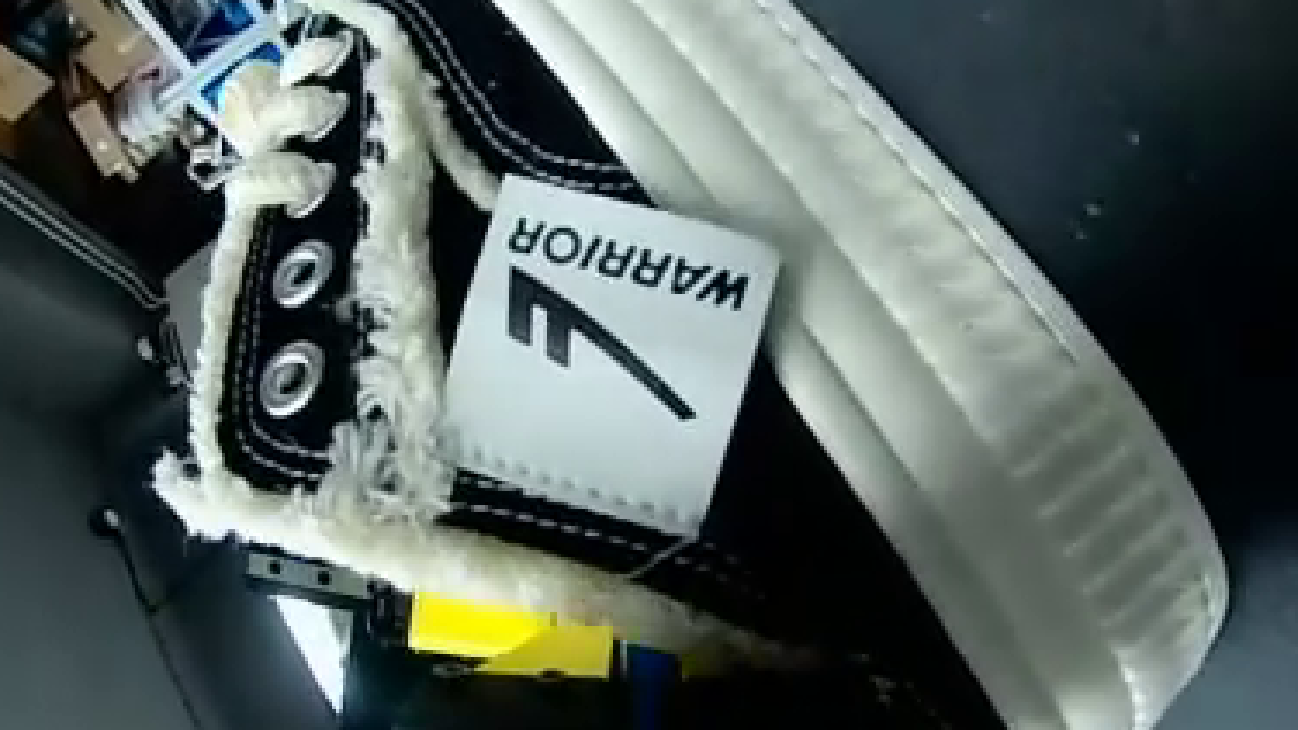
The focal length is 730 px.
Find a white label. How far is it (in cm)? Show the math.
Location: (610, 316)
Opposite edges: (560, 501), (645, 209)
Size in the image = sqrt((645 - 560)^2 + (501 - 209)^2) = 304 px
Physical size ≈ 3.6 cm
Depth = focal length * physical size / size in the image = 730 * 3.6 / 304 = 8.6 cm
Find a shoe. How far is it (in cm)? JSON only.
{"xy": [957, 517], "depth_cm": 7.5}
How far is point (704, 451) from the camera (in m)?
0.080
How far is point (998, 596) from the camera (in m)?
0.072
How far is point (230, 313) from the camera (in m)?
0.106
